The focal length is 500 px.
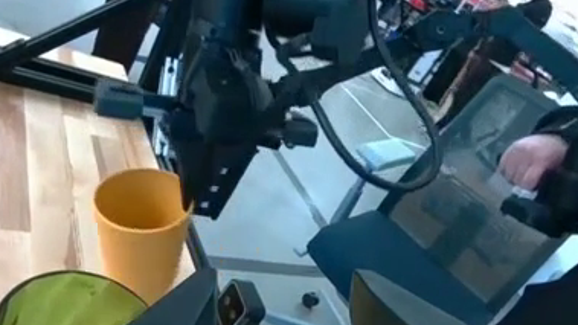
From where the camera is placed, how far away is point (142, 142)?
0.752 meters

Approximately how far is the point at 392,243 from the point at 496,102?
0.492m

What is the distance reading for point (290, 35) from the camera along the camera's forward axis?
0.367 meters

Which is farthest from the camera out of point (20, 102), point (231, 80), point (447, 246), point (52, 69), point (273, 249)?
point (273, 249)

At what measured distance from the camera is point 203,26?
1.188 feet

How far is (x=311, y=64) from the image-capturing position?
374 mm

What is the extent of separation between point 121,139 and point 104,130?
2.8 cm

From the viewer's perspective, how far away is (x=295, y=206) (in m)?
2.818

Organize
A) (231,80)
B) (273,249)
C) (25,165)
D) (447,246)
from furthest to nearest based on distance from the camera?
(273,249) > (447,246) > (25,165) > (231,80)

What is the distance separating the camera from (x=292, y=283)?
7.174 ft

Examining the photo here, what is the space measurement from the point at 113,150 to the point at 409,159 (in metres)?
1.119

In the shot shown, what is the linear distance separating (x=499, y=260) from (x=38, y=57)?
1.273 m

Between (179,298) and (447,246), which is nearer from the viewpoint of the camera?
(179,298)

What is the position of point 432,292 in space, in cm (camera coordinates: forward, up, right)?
(136.0, -35.6, 38.9)

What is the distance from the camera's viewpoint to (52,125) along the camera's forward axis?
0.663 m

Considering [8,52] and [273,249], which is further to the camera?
[273,249]

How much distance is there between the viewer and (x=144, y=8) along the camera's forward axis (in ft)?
2.411

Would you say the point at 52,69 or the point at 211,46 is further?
the point at 52,69

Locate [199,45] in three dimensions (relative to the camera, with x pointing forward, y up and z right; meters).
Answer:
(0.360, 0.084, -0.066)

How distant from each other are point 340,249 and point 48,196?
908 millimetres

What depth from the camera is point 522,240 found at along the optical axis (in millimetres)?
1401

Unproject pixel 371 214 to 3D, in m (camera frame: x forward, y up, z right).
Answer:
(1.595, -0.168, 0.258)

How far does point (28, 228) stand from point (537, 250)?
4.289 ft
